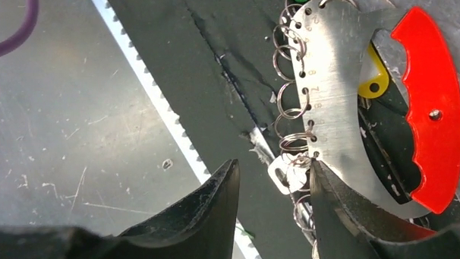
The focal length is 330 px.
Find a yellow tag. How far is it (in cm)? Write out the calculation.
Location: (375, 78)
Endpoints: (371, 98), (378, 54)
Span in pixels = sqrt((378 - 371)**2 + (98 - 54)**2) = 45 px
True span ~ 2.6 cm
Depth = focal length * true span / span in pixels = 330 * 2.6 / 45 = 19.1 cm
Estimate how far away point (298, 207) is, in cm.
22.2
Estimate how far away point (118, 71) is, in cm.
24.9
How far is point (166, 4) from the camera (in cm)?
21.9
